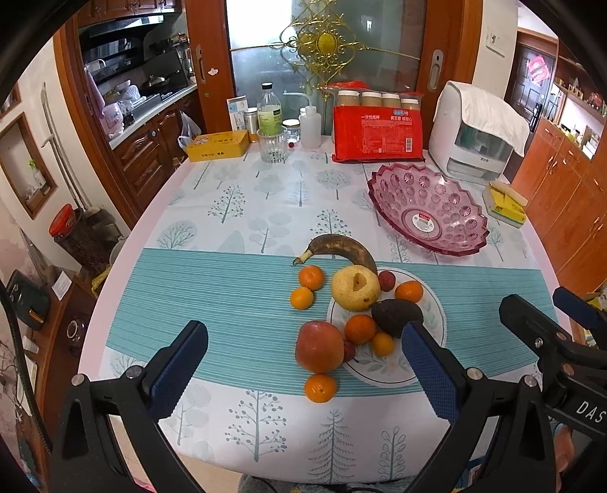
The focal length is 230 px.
The nearer to the camera, of the surface at [410, 293] and the surface at [194, 129], is the surface at [410, 293].
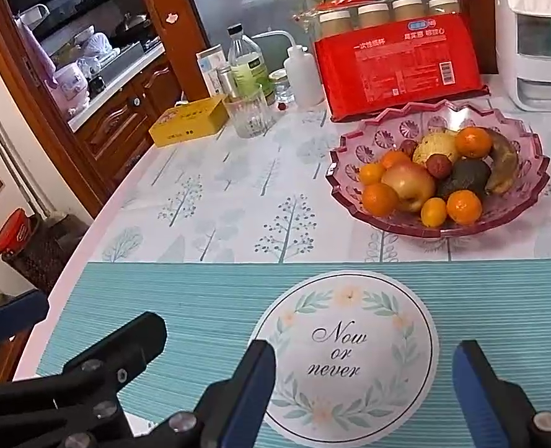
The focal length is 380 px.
The nearer to the camera, of the surface at [452, 170] and the surface at [117, 294], is the surface at [452, 170].
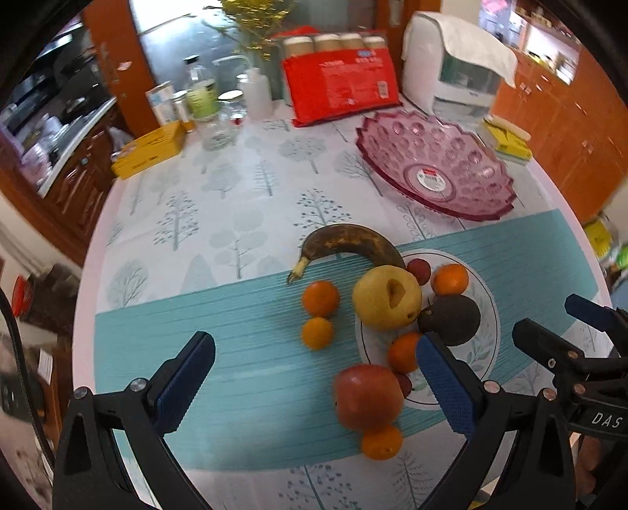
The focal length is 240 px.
The nearer to the camera, of the surface at [426, 174] and the surface at [113, 298], is the surface at [113, 298].
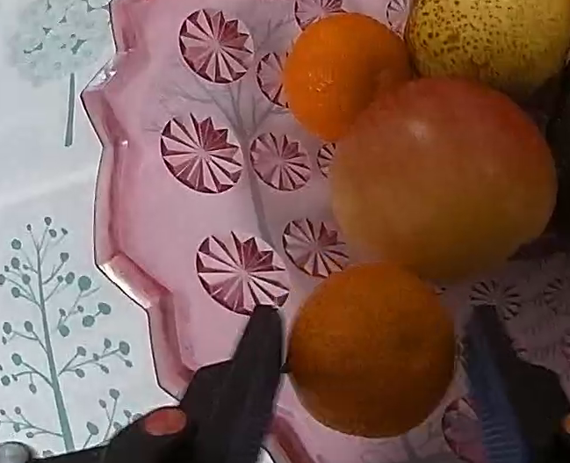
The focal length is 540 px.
The nearer to the camera, of the surface at [193, 286] and the surface at [335, 93], is the surface at [193, 286].
